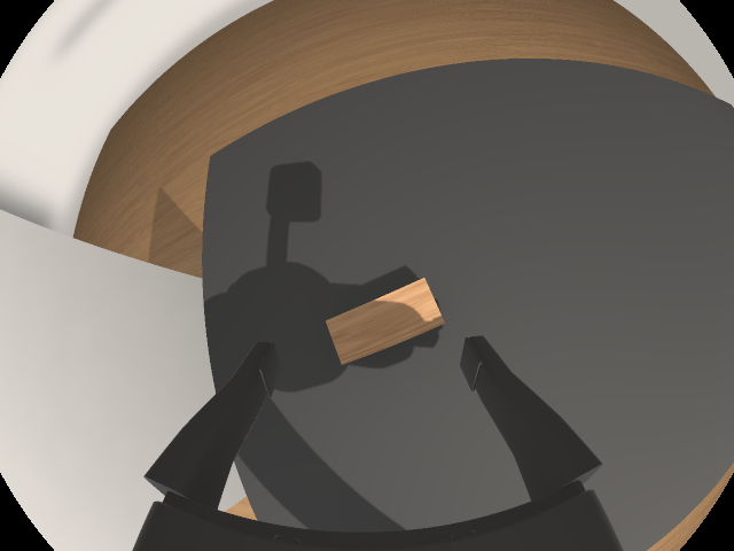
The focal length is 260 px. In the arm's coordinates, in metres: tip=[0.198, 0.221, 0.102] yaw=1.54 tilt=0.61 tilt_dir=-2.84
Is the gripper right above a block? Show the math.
Block: pixel (384, 321)
Spot straight below the gripper: (387, 349)
Gap right in the image ≈ 0.003 m
Gap up in the image ≈ 0.016 m
Image right, in the arm's axes = (cos(yaw), sin(yaw)) = (cos(1.54), sin(1.54)) = (0.031, 1.000)
Image up, in the arm's axes = (-sin(yaw), cos(yaw)) = (-1.000, 0.031)
Move = gap right × image right + gap up × image up = 0.003 × (0.031, 1.000) + 0.016 × (-1.000, 0.031) = (-0.016, 0.003) m
New position = tip + move = (0.198, 0.221) + (-0.016, 0.003) = (0.182, 0.224) m
Length of the move = √((-0.016)² + 0.003²) = 0.016 m
Lined up (within 0.02 m)? 0.016 < 0.02, so yes
